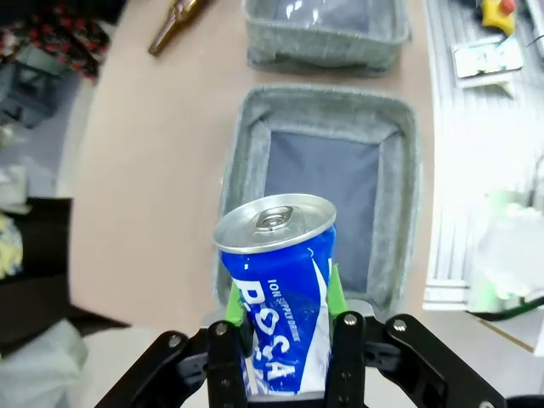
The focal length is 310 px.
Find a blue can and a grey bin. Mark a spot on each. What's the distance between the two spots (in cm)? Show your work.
Blue can: pixel (274, 241), depth ≈ 11.6 cm
Grey bin: pixel (342, 144), depth ≈ 42.0 cm
Offset in the image plane ≈ 14.2 cm
Depth offset = 42.0 − 11.6 = 30.4 cm
Total distance = √(offset in the image plane² + depth offset²) = √(14.2² + 30.4²) = 33.6 cm
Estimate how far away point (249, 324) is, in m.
0.119
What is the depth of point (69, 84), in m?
1.560
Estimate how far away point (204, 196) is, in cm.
45.0
